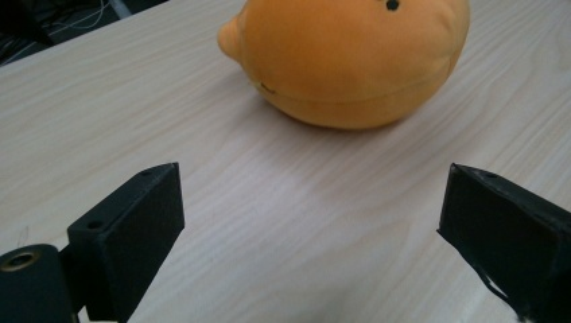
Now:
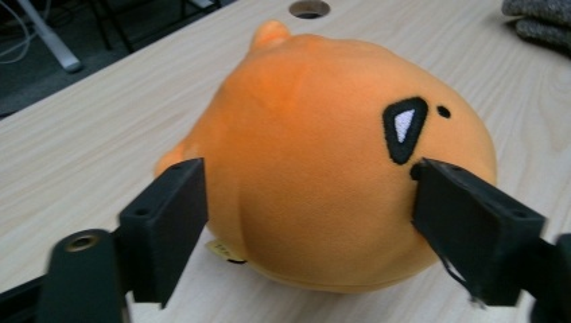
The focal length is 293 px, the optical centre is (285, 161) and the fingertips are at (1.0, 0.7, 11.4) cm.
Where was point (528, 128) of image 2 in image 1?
[540, 52]
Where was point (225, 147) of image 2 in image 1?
out of view
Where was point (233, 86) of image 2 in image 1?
out of view
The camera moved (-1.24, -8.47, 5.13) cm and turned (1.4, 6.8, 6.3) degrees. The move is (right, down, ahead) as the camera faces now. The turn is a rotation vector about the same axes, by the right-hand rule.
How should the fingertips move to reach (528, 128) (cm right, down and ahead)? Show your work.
In image 1: (540, 52)
Lens distortion: small
With the camera's turn undone = (540, 52) rotated by (-1.4, -6.8, -6.3) degrees = (471, 46)
Disparity in y = 46 - 128 = -82 px
Pixels from centre = 46 - 161 = -115 px
Depth = (focal length · move down - pixels from centre · move ahead) / disparity = (293 · (-8.47) - (-115) · 5.13) / (-82) = (-2481.71 - (-589.95)) / (-82) = -1891.76 / (-82) = 23.1 cm
Right of the camera ≈ 19.4 cm
Down from the camera ≈ -2.6 cm
Offset = (right, down, depth) - fingertips = (19.4, -2.6, 23.1) - (1.0, 0.7, 11.4) = (18.4, -3.3, 11.7) cm
Between the fingers? no
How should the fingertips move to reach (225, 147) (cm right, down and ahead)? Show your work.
In image 1: out of view, so can't triangulate
Depth ≈ 10.2 cm
Right of the camera = (x - centre x) · depth / focal length = (225 - 285) · 10.2 / 293 = -2.1 cm
Down from the camera = (y - centre y) · depth / focal length = (147 - 161) · 10.2 / 293 = -0.5 cm
Offset = (right, down, depth) - fingertips = (-2.1, -0.5, 10.2) - (1.0, 0.7, 11.4) = (-3.1, -1.2, -1.2) cm
Between the fingers? maybe
